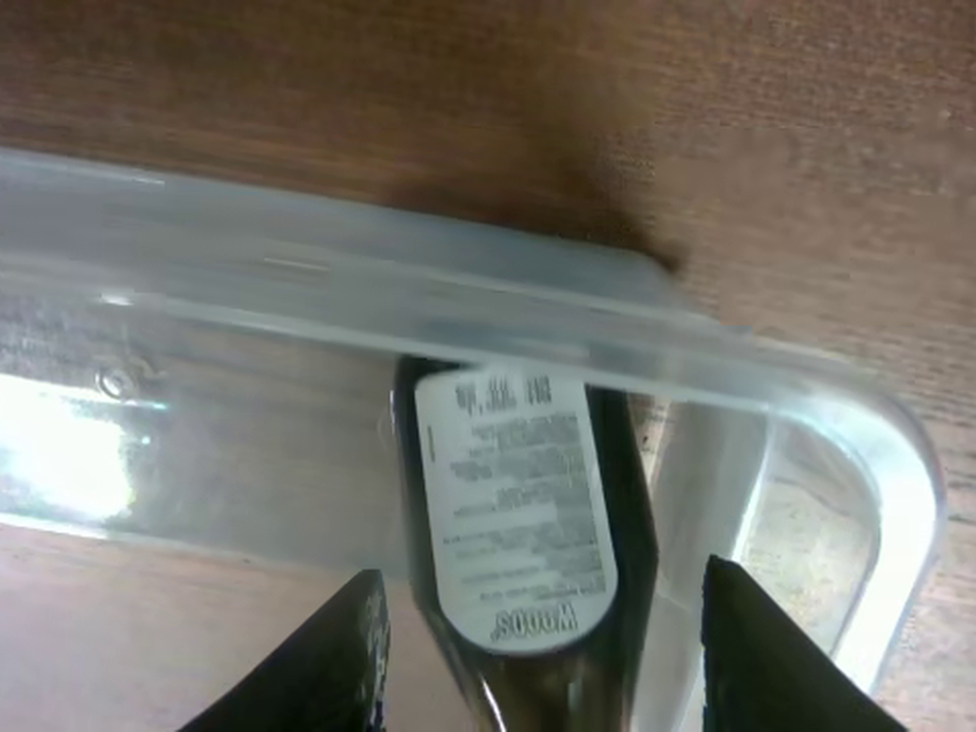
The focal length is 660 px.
Based on the image, is the white label more than 2 cm across? (yes/no)
yes

How far should the dark bottle near [531, 535] move left/right, up/down and forward/back, in the camera's frame, to reach where the white label near [527, 576] is? Measure in centimetres.
left by 0.1 cm, down by 0.7 cm and back by 0.2 cm

